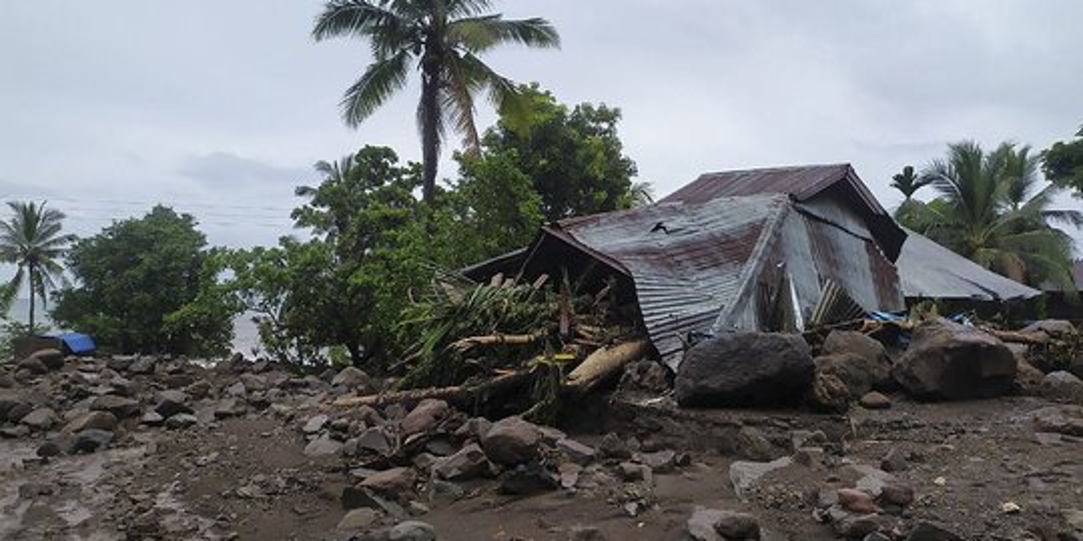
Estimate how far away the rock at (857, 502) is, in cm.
485.9
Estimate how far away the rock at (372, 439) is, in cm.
752.9
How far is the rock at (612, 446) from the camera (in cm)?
679.7
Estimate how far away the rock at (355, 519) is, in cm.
585.9
